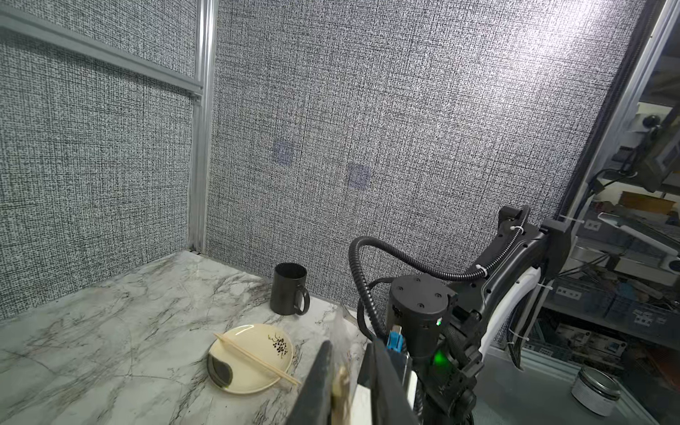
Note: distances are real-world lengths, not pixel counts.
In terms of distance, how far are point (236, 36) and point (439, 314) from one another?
2.680 feet

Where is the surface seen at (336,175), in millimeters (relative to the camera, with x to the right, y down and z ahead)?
(-30, -108, 676)

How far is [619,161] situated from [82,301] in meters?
1.138

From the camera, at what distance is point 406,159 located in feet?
2.060

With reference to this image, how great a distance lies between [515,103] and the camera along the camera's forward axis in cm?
55.1

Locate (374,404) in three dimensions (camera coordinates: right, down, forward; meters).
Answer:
(0.009, 0.057, 0.077)

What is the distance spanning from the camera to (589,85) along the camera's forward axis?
515mm

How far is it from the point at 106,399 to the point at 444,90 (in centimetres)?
82.3

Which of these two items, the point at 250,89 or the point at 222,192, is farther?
the point at 222,192

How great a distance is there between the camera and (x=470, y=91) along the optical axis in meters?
0.566

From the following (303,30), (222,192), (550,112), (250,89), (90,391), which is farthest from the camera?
(222,192)

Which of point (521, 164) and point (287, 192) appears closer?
point (521, 164)

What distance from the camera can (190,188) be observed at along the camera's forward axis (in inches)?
29.72

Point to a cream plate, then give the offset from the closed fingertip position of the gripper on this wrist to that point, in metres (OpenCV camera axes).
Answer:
[254,386], offset (-0.157, 0.217, 0.302)

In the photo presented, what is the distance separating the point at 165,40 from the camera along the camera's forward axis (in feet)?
1.926

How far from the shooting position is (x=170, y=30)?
59.4 centimetres

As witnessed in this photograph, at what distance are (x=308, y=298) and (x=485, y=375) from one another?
43.8 centimetres

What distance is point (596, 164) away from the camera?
1.674 ft
